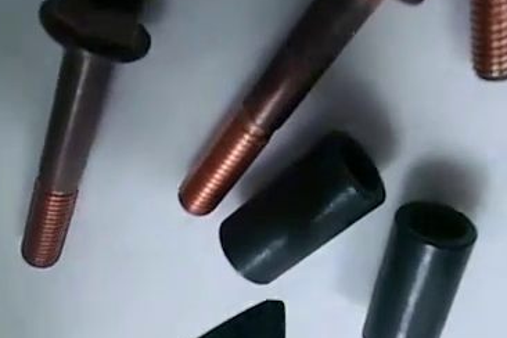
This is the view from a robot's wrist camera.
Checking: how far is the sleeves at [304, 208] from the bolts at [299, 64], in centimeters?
I'd say 2.8 centimeters.

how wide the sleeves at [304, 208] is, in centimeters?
1.7 centimeters wide.

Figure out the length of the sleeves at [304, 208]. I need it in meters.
I make the sleeves at [304, 208] about 0.038 meters.

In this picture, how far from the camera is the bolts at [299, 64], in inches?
Around 4.6 inches.

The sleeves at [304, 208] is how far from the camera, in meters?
About 0.127 meters from the camera.

